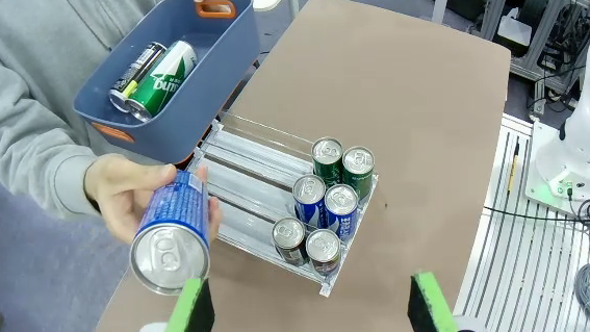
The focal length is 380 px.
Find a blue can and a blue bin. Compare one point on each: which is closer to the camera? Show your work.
Blue can: pixel (308, 188), depth ≈ 57.8 cm
Blue bin: pixel (223, 40), depth ≈ 48.7 cm
Compare the depths: 48.7 < 57.8
Answer: blue bin
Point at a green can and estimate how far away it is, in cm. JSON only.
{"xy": [168, 74], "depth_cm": 51.1}
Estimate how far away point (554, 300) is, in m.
0.701
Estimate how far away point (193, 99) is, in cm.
46.7
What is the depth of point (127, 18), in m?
0.568
